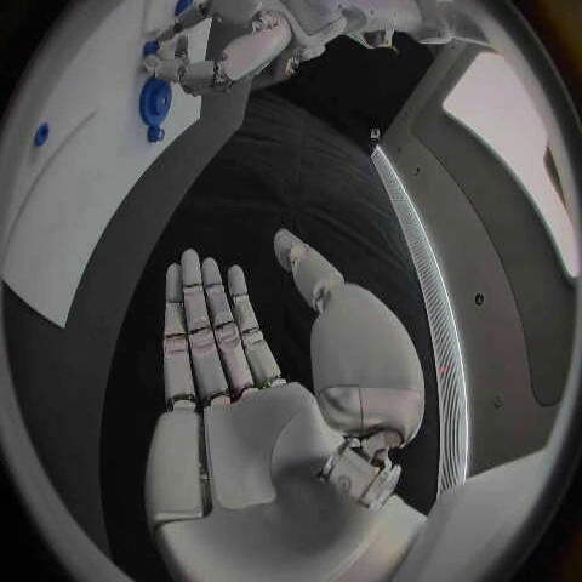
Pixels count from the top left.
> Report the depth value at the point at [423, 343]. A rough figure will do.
108 centimetres
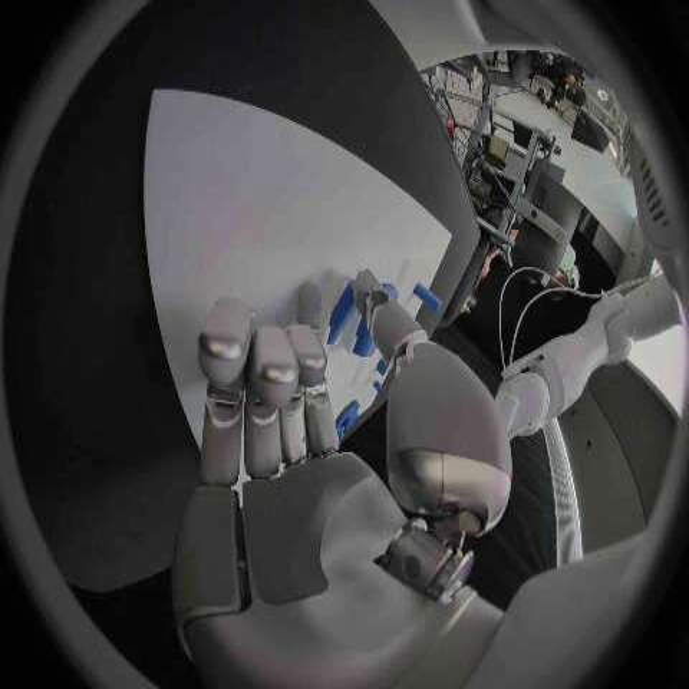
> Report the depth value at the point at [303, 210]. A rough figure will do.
10 centimetres
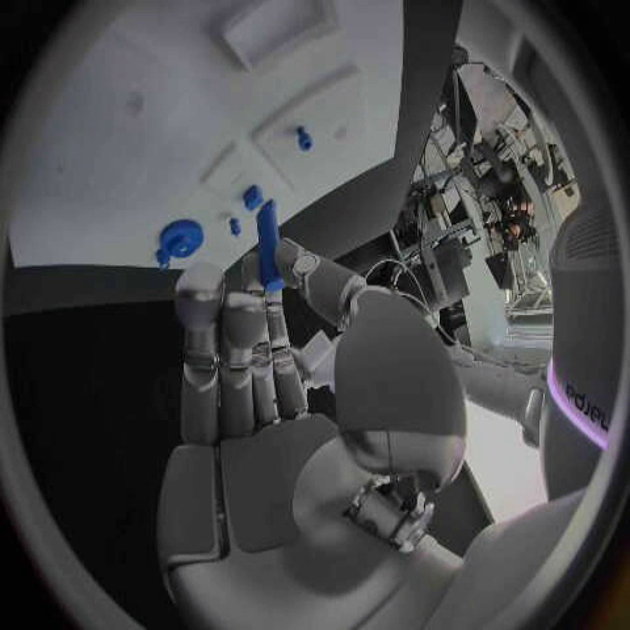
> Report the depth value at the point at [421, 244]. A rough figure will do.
101 centimetres
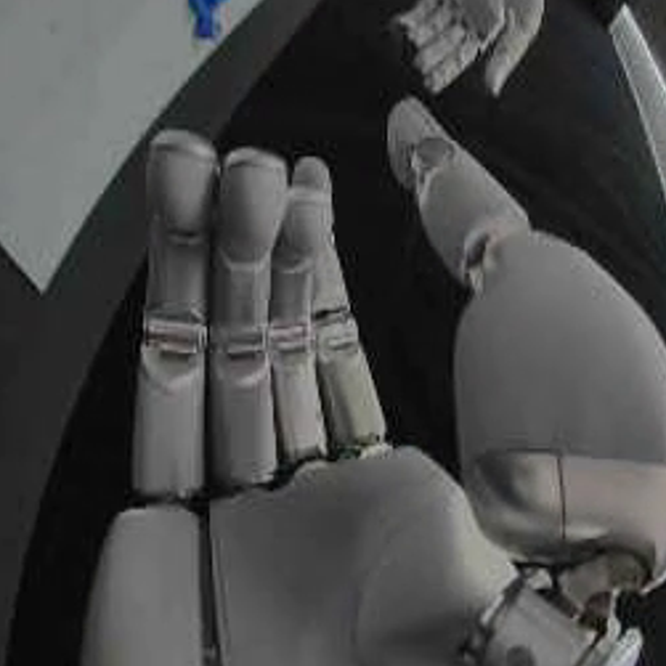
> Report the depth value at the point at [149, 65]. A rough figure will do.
23 centimetres
